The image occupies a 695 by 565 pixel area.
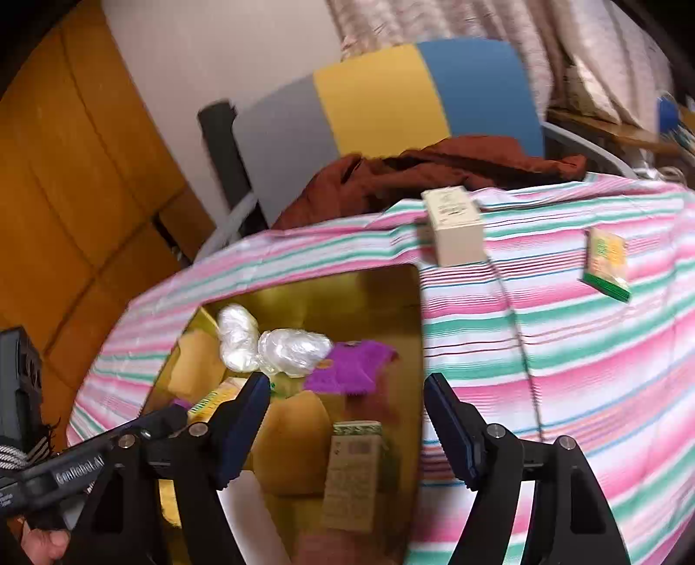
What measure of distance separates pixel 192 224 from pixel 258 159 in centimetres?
58.4

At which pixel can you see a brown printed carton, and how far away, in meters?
(352,474), 0.131 meters

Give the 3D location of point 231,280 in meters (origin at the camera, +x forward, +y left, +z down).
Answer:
(0.440, 0.199, -0.042)

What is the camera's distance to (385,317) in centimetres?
24.9

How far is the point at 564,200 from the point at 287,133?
34.22 inches

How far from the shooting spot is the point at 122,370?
40.9 cm

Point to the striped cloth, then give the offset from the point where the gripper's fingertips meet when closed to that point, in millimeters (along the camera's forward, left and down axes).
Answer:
(565, 348), offset (29, -174, -2)

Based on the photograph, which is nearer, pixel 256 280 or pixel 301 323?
pixel 301 323

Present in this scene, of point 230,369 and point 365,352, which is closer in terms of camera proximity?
point 365,352

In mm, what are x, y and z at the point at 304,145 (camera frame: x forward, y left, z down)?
(808, 143, -554)

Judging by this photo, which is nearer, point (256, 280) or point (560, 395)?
point (560, 395)

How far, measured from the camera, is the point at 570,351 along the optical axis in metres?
0.154

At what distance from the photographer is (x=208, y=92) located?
0.835 metres

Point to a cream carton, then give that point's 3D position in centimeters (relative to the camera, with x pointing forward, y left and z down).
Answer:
(456, 226), at (23.4, -10.6, -7.5)

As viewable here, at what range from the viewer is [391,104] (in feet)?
2.223

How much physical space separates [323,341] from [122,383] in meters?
0.465

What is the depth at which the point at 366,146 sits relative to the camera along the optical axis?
0.779 meters

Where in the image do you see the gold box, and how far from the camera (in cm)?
[391,296], 24.0 cm

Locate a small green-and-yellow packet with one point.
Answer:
(606, 265)

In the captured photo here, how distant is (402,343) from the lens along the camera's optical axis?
22.3 cm

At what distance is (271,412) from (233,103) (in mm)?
1302

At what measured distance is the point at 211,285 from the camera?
46.5 centimetres
